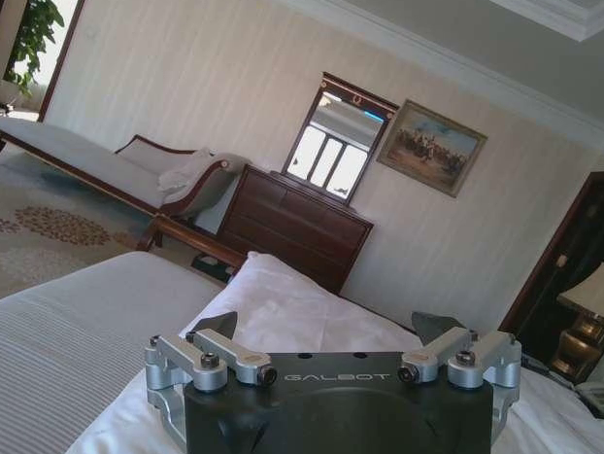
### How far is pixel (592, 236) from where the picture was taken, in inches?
121.1 in

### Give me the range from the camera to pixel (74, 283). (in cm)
115.5 cm

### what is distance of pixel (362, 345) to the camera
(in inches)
47.6 in

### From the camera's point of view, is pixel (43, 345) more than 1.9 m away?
No

